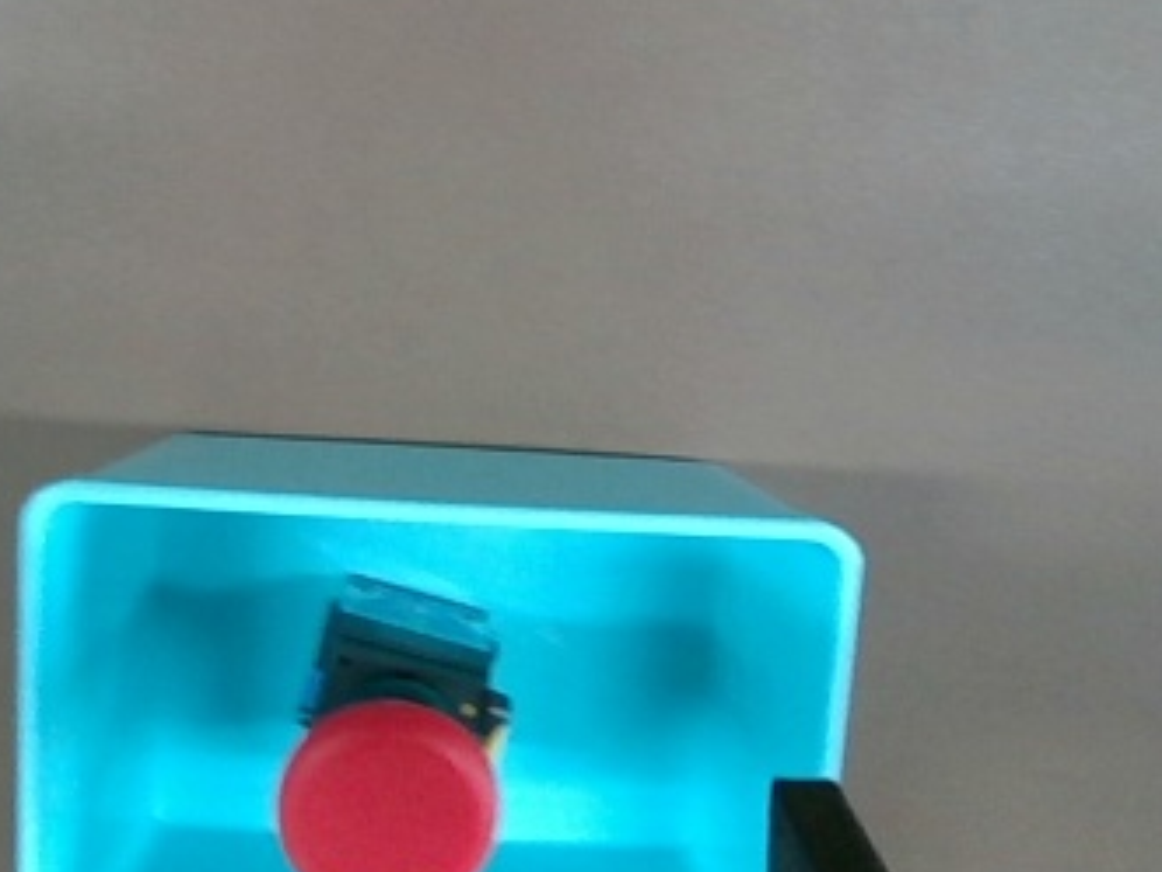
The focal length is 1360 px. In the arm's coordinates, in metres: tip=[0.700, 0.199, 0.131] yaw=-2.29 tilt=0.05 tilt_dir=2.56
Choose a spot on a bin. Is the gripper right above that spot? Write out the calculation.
Bin: at (75, 856)
Going straight down, the gripper lands at: (412, 499)
Error right in the image ≈ -0.065 m
Error up in the image ≈ -0.055 m
Image right, in the arm's axes = (cos(yaw), sin(yaw)) = (cos(-2.29), sin(-2.29)) = (-0.659, -0.752)
Image up, in the arm's axes = (-sin(yaw), cos(yaw)) = (0.752, -0.659)
Move = error right × image right + error up × image up = -0.065 × (-0.659, -0.752) + (-0.055) × (0.752, -0.659) = (0.001, 0.085) m
Goal = tip + move = (0.700, 0.199) + (0.001, 0.085) = (0.701, 0.284) m
Length of the move = √(0.001² + 0.085²) = 0.085 m
Lined up (within 0.02 m)? 0.085 ≥ 0.02, so no
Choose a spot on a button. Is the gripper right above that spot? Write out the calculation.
Button: at (390, 814)
Going straight down, the gripper lands at: (412, 499)
Error right in the image ≈ -0.002 m
Error up in the image ≈ -0.032 m
Image right, in the arm's axes = (cos(yaw), sin(yaw)) = (cos(-2.29), sin(-2.29)) = (-0.659, -0.752)
Image up, in the arm's axes = (-sin(yaw), cos(yaw)) = (0.752, -0.659)
Move = error right × image right + error up × image up = -0.002 × (-0.659, -0.752) + (-0.032) × (0.752, -0.659) = (-0.023, 0.023) m
Goal = tip + move = (0.700, 0.199) + (-0.023, 0.023) = (0.677, 0.222) m
Length of the move = √((-0.023)² + 0.023²) = 0.033 m
Lined up (within 0.02 m)? 0.033 ≥ 0.02, so no
